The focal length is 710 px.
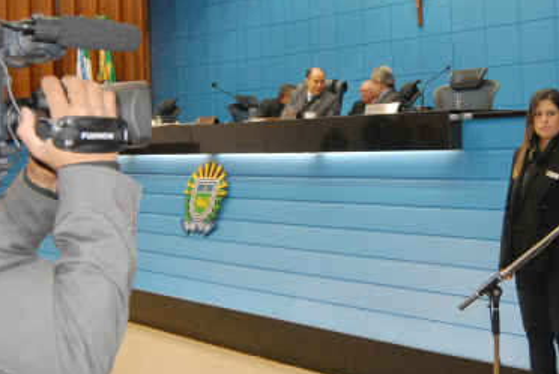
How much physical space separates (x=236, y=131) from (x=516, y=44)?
3.03m

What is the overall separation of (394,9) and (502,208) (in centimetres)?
433

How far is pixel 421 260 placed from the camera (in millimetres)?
3293

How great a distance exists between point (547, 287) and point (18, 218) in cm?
210

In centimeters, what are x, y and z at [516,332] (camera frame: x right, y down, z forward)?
(97, 60, 291)

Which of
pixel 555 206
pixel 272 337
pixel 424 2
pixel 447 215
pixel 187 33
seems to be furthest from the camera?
pixel 187 33

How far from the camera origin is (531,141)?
266 cm

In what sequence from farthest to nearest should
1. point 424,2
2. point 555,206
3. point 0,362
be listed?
point 424,2, point 555,206, point 0,362

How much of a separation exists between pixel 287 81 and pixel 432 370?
5.19 meters

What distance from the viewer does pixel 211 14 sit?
864 cm

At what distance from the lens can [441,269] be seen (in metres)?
3.20

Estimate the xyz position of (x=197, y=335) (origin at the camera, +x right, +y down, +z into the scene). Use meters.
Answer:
(-0.49, 0.90, 4.47)

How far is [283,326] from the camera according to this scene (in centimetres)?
384

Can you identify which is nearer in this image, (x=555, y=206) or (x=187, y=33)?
(x=555, y=206)

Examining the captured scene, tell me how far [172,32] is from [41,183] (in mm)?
8390

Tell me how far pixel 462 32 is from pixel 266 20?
8.36 feet

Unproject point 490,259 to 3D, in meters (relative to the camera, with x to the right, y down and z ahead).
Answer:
(0.91, 0.31, 3.01)

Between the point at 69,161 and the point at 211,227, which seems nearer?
the point at 69,161

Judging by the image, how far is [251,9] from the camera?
8204mm

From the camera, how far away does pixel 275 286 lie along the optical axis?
157 inches

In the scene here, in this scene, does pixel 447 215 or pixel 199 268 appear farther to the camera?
pixel 199 268

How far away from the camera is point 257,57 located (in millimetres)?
8167

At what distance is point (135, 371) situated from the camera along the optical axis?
3.97 meters
